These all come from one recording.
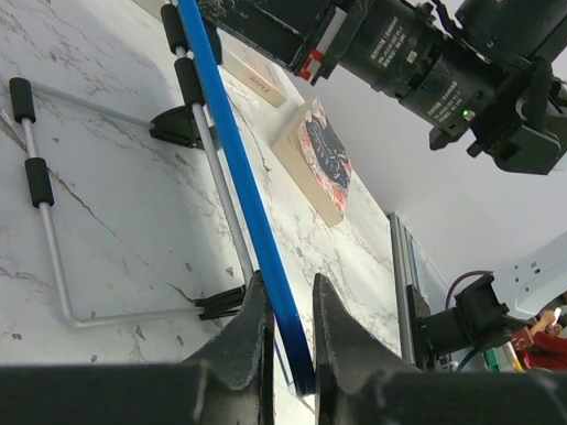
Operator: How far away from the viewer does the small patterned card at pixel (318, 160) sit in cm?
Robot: about 57.0 centimetres
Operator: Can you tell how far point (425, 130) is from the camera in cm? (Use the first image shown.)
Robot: about 79.0 centimetres
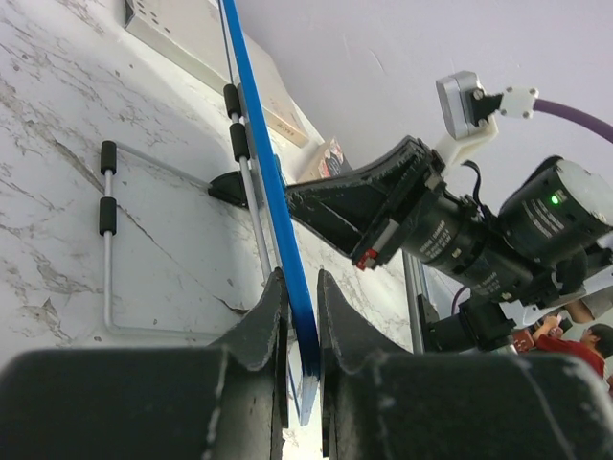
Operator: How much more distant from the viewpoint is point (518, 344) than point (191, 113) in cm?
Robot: about 54.7 centimetres
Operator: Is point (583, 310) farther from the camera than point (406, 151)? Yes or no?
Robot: yes
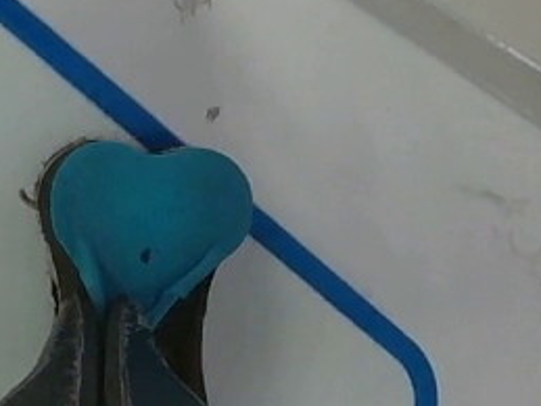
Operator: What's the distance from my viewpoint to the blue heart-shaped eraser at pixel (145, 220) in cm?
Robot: about 14.4 centimetres
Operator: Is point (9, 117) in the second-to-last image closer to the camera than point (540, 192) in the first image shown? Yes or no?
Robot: yes
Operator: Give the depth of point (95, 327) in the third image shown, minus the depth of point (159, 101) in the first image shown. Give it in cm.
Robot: -25.0 centimetres
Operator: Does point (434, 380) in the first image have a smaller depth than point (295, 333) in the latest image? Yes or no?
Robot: yes
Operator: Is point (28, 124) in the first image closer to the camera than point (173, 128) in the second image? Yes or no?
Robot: yes
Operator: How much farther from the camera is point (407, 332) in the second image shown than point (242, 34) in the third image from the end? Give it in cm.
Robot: 30.7 centimetres
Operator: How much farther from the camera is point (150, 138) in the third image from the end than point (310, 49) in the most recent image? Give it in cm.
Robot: 8.7 centimetres
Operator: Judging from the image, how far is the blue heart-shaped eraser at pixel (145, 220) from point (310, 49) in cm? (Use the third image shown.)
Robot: about 12.9 centimetres
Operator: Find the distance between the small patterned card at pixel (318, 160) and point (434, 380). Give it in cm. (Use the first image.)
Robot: about 54.4 centimetres
